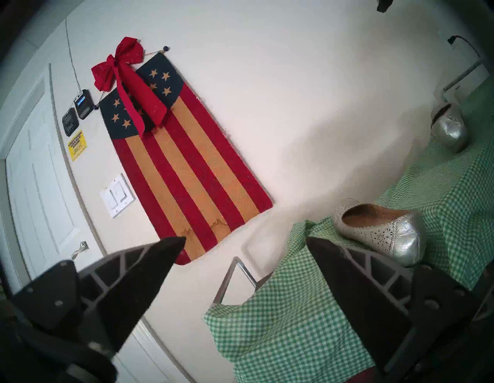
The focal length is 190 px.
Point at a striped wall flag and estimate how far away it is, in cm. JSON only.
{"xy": [198, 192], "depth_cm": 55.7}
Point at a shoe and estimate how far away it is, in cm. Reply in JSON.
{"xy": [395, 233], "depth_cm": 21.1}
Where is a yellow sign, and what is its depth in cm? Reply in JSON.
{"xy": [78, 144], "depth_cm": 65.4}
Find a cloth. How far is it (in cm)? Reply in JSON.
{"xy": [290, 333], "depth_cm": 18.0}
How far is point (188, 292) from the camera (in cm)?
53.5
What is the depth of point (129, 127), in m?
0.618
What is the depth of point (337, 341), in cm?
16.4
